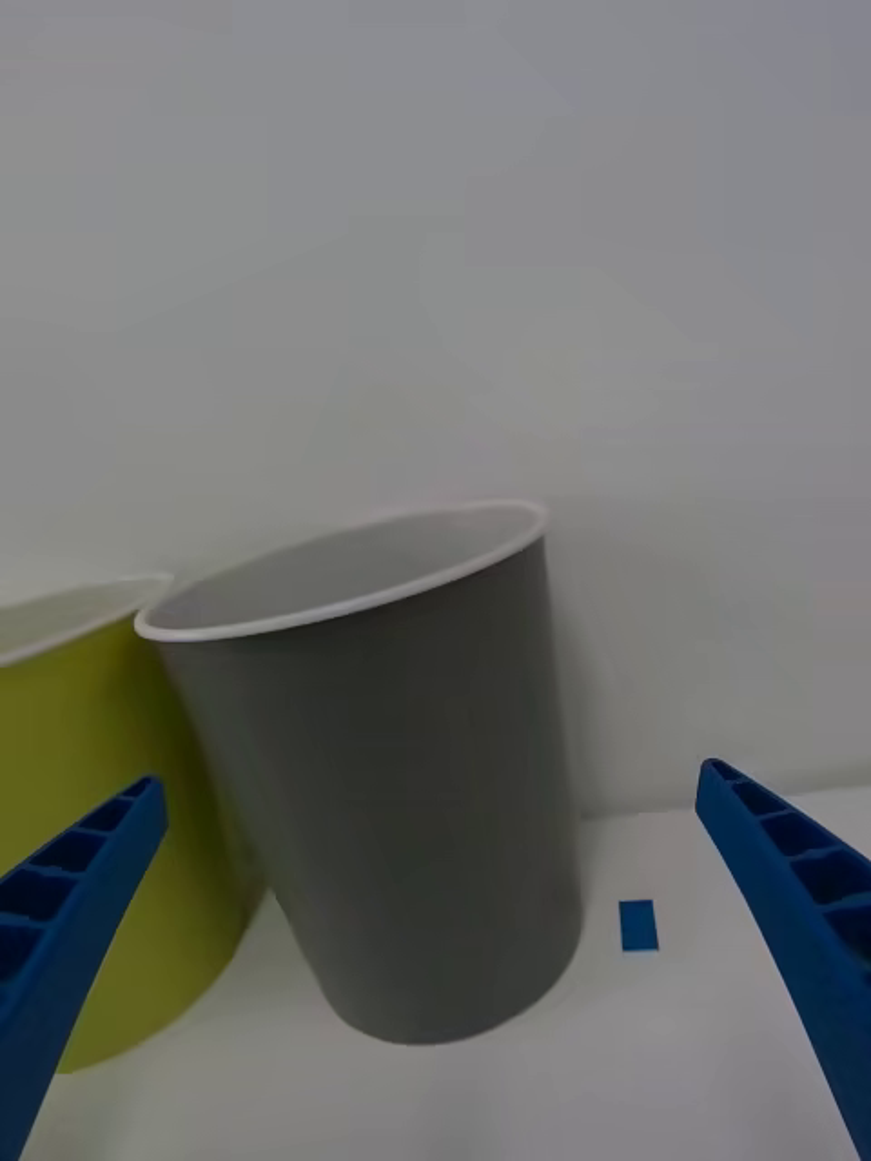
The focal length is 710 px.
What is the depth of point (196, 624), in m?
0.381
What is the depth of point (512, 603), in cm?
30.1
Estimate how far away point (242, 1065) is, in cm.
35.5
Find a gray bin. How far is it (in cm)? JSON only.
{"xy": [398, 799], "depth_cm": 29.8}
